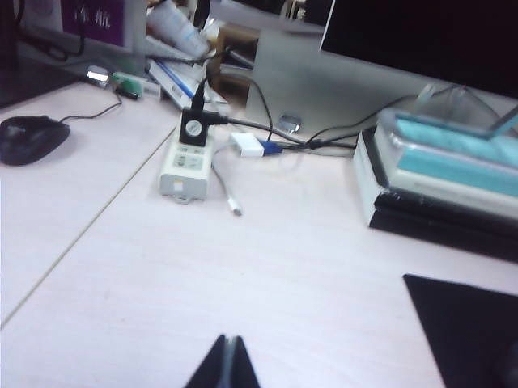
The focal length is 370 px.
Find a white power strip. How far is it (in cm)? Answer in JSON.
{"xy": [186, 169], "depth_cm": 44.0}
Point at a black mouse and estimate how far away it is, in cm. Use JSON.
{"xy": [27, 137], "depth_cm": 43.8}
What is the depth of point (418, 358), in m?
0.324
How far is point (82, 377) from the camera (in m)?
0.251
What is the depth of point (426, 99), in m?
0.591
